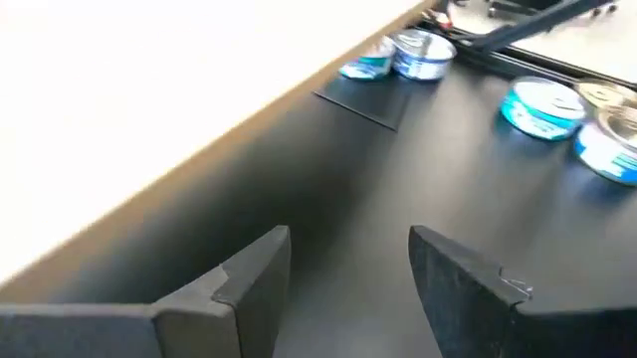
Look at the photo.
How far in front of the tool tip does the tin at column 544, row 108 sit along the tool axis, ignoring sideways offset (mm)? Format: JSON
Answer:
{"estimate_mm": 271}
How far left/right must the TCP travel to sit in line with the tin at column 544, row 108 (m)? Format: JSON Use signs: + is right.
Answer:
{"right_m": 0.241}
